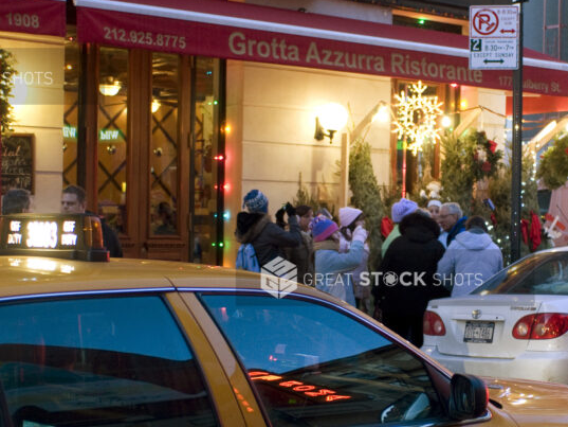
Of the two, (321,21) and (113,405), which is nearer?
(113,405)

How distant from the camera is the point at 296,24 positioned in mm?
13314

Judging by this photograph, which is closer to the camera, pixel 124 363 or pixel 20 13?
pixel 124 363

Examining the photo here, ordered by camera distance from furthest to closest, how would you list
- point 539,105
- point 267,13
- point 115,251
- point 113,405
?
point 539,105 → point 267,13 → point 115,251 → point 113,405

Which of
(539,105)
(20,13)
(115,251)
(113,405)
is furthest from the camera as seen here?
(539,105)

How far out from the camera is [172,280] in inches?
156

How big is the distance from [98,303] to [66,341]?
0.56ft

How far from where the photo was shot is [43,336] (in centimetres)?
362

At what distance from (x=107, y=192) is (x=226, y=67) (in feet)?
7.04

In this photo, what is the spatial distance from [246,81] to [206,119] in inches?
28.1

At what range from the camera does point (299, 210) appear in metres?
12.5

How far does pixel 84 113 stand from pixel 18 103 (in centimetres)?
120

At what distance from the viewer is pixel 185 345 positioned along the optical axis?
3.83m

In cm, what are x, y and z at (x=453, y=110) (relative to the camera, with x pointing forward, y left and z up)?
(1758, -243, 148)

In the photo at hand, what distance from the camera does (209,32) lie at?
41.0ft

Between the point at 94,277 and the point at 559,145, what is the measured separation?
42.9 ft

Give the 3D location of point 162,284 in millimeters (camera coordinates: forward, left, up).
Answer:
(3916, 383, -225)

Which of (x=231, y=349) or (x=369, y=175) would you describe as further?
(x=369, y=175)

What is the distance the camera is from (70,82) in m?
14.3

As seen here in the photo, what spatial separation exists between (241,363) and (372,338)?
0.66 m

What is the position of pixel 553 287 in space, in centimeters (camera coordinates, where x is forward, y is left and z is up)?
(953, -213, -58)

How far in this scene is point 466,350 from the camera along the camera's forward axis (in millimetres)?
9299

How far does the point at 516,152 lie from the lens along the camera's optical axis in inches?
488
